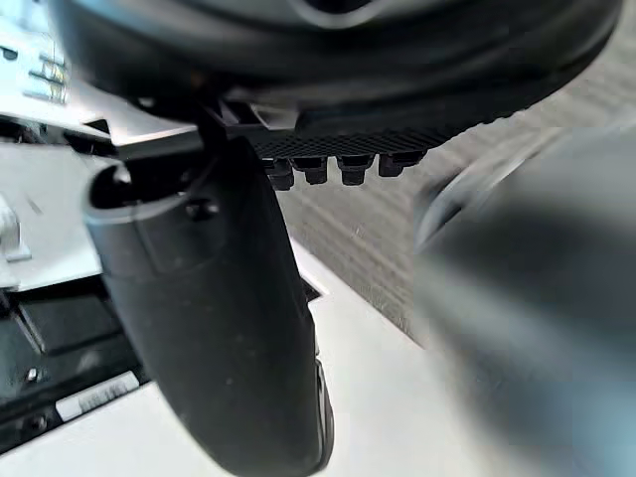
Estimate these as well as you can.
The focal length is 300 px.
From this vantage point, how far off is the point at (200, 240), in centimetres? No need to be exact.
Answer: 5
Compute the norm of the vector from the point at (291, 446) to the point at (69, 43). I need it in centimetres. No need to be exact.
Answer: 9
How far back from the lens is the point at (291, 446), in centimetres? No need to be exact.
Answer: 7
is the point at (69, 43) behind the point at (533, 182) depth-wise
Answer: no
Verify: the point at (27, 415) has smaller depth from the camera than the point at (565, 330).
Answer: no
